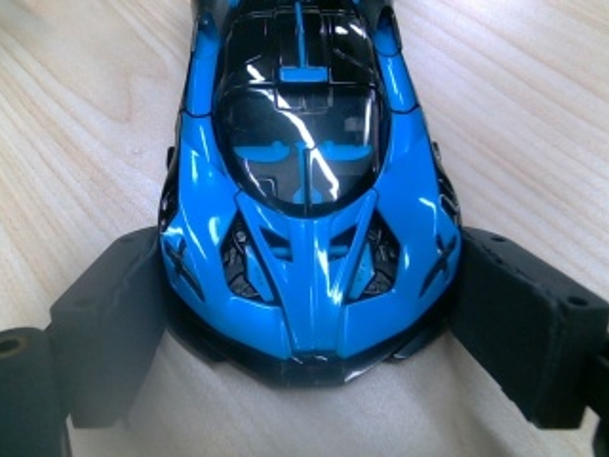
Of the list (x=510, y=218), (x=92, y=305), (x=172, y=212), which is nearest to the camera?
(x=92, y=305)

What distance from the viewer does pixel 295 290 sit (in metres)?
0.09

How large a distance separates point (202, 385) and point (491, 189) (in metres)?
0.10

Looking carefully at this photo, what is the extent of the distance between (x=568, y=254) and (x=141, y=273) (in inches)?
4.36

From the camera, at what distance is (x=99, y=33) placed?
0.16 metres

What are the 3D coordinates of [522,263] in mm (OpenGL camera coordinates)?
(38, -6, -76)

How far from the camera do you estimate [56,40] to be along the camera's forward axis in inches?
6.08

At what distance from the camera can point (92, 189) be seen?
120 millimetres

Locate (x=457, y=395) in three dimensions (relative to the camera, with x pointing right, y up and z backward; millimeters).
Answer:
(35, -38, -97)

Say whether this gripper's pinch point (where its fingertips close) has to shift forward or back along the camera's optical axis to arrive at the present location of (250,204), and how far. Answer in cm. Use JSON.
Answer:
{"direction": "back", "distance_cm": 1.8}

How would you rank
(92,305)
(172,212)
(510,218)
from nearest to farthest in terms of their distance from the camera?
(92,305) → (172,212) → (510,218)

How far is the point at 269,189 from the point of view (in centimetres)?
9.6

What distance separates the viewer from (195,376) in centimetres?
9.5

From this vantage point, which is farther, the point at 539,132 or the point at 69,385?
the point at 539,132

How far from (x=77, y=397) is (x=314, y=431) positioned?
0.168 feet

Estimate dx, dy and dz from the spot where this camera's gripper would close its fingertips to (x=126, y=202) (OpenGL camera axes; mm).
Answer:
(-52, 14, -5)

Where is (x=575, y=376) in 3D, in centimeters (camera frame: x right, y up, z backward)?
(4.1, -2.3, -6.7)

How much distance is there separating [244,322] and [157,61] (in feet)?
0.37

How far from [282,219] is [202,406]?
0.05 metres

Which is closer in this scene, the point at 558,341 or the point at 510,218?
the point at 558,341

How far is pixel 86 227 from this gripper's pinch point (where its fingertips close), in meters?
0.06

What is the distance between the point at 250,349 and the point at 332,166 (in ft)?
0.15

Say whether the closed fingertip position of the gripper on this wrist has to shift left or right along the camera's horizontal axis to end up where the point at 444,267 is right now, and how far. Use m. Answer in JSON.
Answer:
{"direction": "right", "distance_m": 0.028}

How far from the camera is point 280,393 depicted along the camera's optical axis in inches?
3.72

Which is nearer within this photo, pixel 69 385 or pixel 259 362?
pixel 69 385

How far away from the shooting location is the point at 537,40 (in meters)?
0.17

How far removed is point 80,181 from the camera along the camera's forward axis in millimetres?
121
